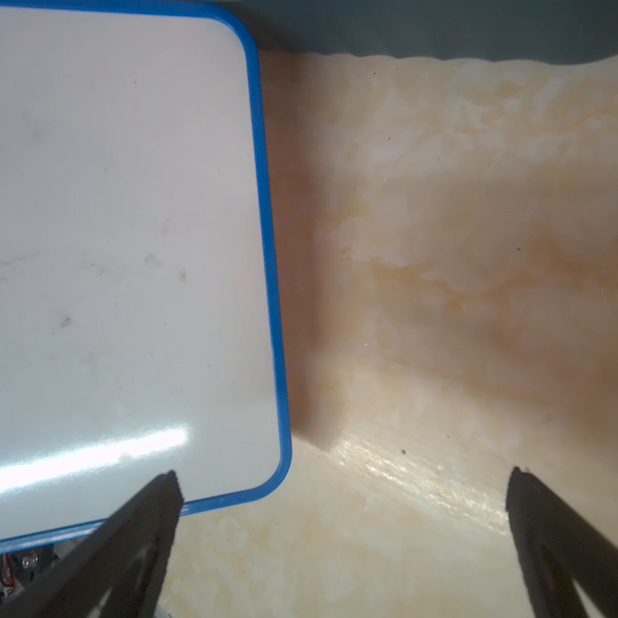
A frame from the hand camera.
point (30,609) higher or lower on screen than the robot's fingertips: Lower
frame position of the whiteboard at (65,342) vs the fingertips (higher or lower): Higher
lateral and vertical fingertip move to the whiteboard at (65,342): Left: 0.11 m, then up: 0.01 m
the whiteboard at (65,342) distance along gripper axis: 0.06 m
